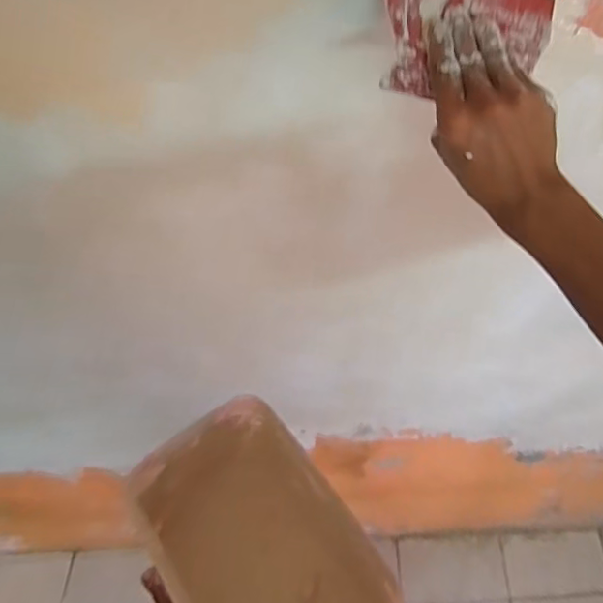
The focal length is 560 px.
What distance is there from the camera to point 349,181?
0.52 m

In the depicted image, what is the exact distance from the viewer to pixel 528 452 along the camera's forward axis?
125.3 cm

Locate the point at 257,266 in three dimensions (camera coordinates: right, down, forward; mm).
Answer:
(-42, -48, 644)

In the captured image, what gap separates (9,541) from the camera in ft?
6.16

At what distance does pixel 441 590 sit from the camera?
70.62 inches

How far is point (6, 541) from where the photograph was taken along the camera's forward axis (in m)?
1.88

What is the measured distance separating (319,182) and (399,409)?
62.9 centimetres

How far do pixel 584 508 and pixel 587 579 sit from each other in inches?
6.80

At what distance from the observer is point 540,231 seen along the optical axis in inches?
13.05

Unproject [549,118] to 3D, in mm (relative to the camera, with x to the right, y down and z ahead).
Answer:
(154, -113, 314)

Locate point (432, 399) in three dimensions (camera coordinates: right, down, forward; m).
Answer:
(0.236, 0.151, 1.025)

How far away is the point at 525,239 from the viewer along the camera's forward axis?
0.34m

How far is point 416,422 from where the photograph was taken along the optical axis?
1096mm

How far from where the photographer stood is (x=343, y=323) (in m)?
0.81
